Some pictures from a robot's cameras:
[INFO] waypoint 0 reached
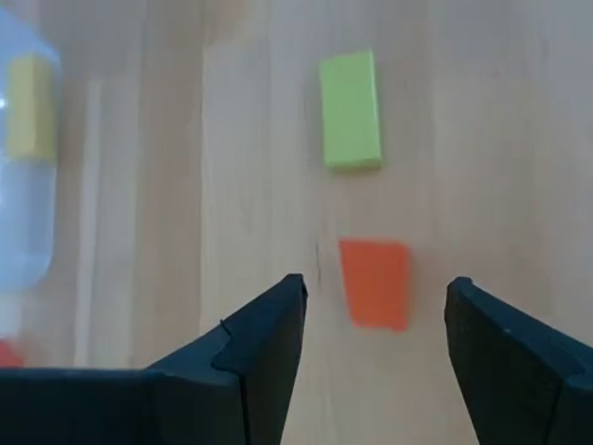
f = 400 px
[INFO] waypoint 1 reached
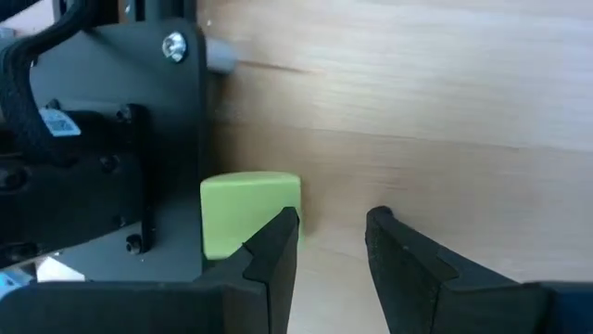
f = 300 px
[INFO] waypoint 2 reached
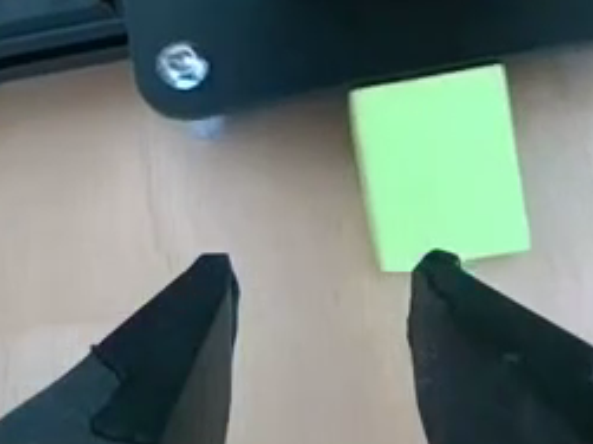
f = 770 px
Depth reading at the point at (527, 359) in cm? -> About 7.4 cm from the camera.
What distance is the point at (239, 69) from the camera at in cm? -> Maybe 14.8 cm.
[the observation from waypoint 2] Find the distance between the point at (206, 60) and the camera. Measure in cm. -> The depth is 14.7 cm.
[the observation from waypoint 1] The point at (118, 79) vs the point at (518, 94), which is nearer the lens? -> The closer one is the point at (518, 94).
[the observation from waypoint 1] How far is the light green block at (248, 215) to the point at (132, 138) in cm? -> Roughly 5.1 cm.
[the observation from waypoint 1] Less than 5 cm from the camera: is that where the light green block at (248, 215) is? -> nope
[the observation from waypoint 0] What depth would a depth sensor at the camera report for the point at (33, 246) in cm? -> 27.7 cm or so.
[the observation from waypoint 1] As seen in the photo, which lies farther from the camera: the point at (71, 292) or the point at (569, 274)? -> The point at (569, 274) is the more distant one.
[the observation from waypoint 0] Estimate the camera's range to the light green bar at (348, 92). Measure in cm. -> Somewhere near 21.3 cm.
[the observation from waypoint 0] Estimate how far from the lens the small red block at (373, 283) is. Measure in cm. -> About 19.4 cm from the camera.
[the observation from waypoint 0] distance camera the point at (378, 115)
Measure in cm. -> Its depth is about 21.5 cm.
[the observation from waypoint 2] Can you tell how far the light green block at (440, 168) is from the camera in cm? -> Close to 15.1 cm.
